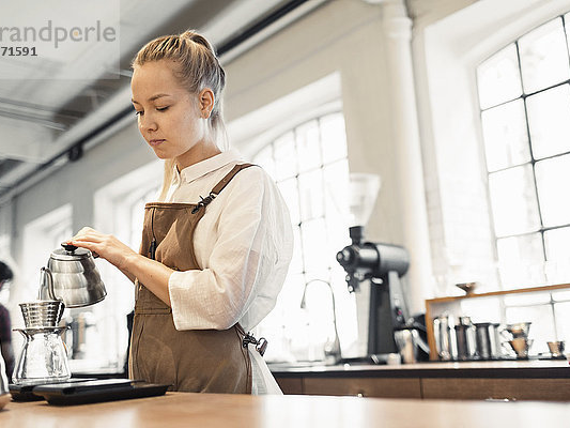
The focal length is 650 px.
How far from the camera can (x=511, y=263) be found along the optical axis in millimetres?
3617

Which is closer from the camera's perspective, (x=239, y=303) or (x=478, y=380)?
(x=239, y=303)

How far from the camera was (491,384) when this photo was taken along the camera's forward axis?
2292 mm

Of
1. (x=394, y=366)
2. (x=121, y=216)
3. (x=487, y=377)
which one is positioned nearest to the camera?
(x=487, y=377)

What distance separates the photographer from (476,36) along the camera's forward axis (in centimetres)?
395

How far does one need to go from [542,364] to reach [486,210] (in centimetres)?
157

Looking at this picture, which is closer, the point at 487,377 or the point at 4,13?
the point at 487,377

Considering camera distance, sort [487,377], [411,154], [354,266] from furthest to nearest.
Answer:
1. [411,154]
2. [354,266]
3. [487,377]

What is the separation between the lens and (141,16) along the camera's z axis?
16.7ft

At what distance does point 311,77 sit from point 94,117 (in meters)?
2.76

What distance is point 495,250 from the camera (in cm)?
373

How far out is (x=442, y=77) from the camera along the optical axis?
4001 millimetres

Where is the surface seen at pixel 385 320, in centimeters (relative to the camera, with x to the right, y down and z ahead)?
(52, 55, 337)

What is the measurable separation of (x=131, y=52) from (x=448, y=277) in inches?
136

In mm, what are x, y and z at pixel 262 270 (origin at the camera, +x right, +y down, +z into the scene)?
(-46, 114, 1316)

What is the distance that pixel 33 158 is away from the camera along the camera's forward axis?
21.1 feet

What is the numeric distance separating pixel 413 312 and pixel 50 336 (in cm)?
286

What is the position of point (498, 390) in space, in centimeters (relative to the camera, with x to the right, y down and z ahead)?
(75, 62, 227)

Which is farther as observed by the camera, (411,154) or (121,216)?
(121,216)

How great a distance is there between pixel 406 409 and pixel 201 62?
3.33 feet

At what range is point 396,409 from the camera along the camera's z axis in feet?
2.28

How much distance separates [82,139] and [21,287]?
1634mm

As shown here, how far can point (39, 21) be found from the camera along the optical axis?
5.04m
